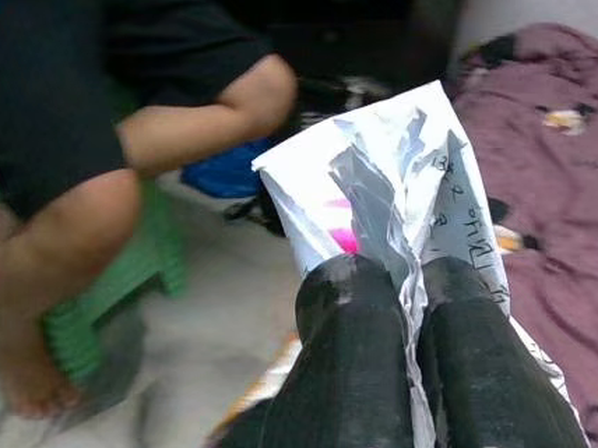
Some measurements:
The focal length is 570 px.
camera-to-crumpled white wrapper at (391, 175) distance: 10 centimeters
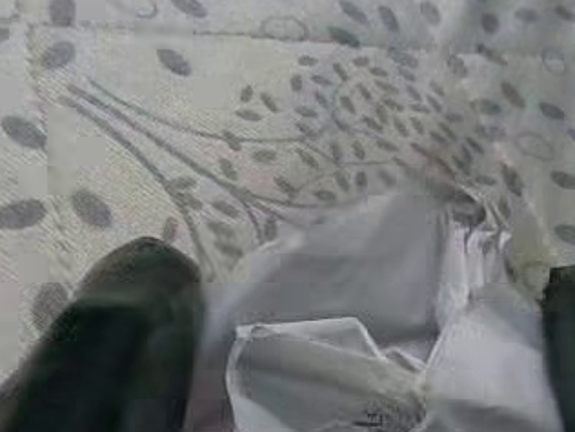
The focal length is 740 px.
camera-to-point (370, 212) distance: 11 centimeters
